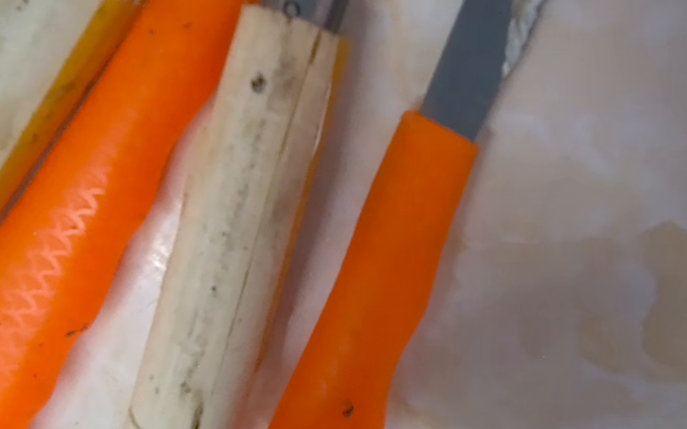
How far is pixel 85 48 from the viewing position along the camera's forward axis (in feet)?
0.321

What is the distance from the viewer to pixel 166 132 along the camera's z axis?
10.4 centimetres

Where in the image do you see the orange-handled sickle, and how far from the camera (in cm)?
(354, 321), 10.0 cm

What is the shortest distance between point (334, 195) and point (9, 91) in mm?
64

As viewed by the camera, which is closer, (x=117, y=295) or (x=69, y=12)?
(x=69, y=12)

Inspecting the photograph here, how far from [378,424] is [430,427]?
0.045 ft

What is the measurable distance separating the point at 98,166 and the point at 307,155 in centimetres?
4.2

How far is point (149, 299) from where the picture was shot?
119 millimetres

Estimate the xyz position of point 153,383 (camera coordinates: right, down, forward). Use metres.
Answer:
(-0.038, 0.031, 0.098)

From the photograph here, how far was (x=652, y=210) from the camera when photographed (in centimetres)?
10.1

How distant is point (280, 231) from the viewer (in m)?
0.099

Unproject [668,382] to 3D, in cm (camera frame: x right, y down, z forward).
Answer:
(6.6, 3.2, 10.4)

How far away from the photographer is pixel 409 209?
99mm

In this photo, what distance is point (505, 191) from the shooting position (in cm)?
10.5

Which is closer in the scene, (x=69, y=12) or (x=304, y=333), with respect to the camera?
(x=69, y=12)

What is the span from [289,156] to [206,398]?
0.048 metres

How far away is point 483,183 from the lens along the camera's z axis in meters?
0.105
